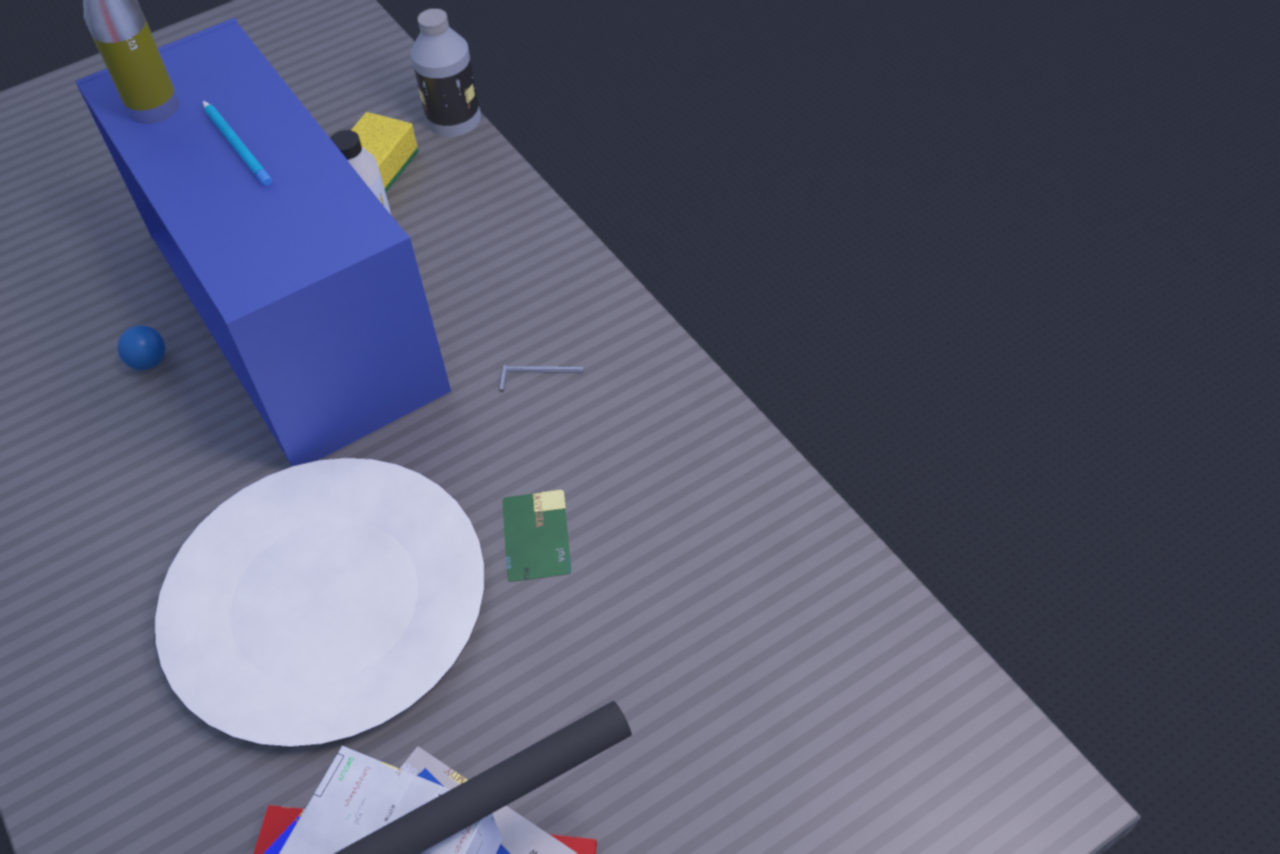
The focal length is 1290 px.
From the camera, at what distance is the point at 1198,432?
7.150ft

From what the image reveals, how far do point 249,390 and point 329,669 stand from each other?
313mm

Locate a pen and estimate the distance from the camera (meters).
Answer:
(237, 144), 1.113 meters

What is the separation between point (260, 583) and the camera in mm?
1078

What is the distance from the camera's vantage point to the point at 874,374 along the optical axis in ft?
7.527

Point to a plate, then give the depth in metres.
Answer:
(319, 602), 1.064 metres

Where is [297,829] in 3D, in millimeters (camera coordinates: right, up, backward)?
(-213, -250, -800)

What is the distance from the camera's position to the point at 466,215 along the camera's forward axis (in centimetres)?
134.5

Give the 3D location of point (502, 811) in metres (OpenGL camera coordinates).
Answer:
(-0.098, -0.275, -0.918)

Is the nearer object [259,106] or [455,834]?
[455,834]

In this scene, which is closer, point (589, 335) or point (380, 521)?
point (380, 521)

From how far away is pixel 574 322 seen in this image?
4.084 feet

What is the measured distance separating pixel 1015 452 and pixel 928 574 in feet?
0.962

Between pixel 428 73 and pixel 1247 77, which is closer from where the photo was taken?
pixel 428 73

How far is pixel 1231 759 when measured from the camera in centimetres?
183.0

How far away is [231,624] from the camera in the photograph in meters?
1.056

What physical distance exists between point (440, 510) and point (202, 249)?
29.0cm

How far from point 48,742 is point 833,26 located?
7.908 ft

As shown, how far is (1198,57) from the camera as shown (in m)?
2.783
